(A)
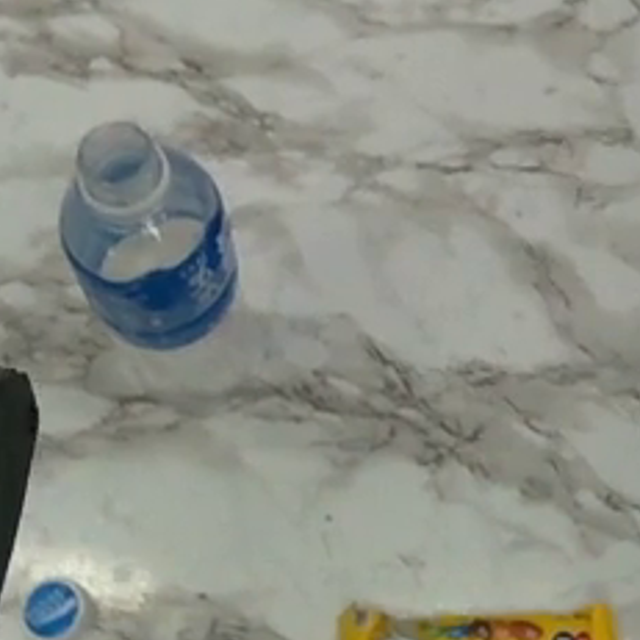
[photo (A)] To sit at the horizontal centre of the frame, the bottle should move right.
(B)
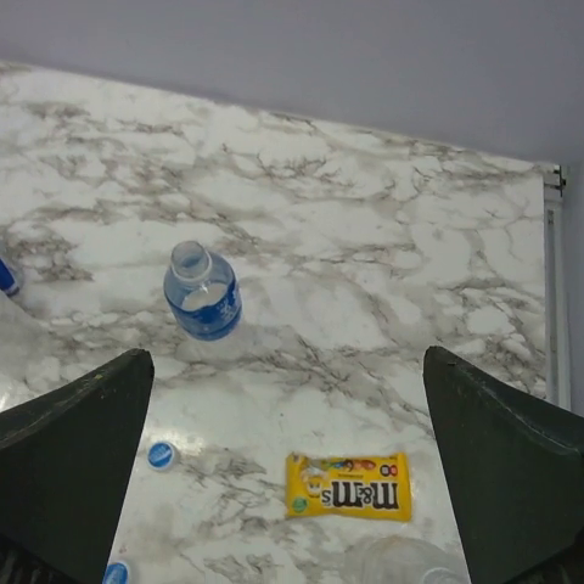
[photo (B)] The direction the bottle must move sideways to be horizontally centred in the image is right.
